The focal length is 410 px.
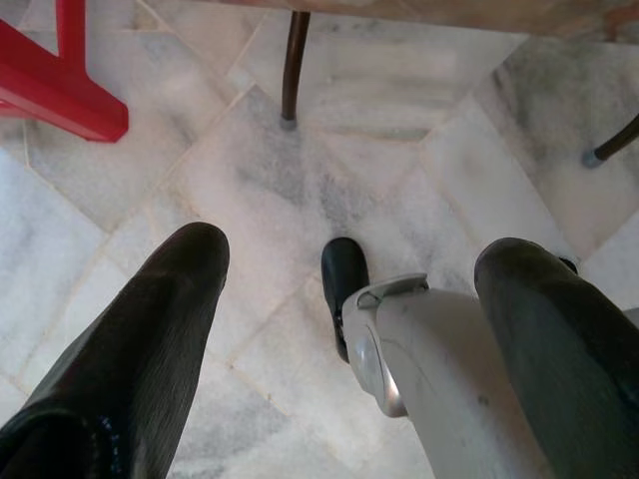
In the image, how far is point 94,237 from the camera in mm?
645

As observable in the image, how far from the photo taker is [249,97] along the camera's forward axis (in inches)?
24.95

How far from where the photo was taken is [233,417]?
0.66 meters

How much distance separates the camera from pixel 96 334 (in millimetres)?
61

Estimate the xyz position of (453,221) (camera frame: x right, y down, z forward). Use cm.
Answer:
(21.2, -3.1, 65.1)

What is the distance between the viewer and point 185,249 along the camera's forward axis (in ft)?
0.29

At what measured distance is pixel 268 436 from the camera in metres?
0.66

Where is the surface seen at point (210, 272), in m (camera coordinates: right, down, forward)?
(-0.025, 0.007, 0.089)

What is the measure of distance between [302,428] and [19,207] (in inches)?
22.79

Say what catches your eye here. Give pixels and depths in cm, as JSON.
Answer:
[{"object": "pale marble floor", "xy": [301, 159], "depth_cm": 64.1}]

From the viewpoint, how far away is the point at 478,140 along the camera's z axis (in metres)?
0.65

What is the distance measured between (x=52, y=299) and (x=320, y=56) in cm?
58.2

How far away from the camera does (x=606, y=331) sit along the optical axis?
0.216 ft

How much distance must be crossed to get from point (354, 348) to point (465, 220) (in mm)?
388

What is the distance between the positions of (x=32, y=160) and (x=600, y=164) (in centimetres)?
91.0
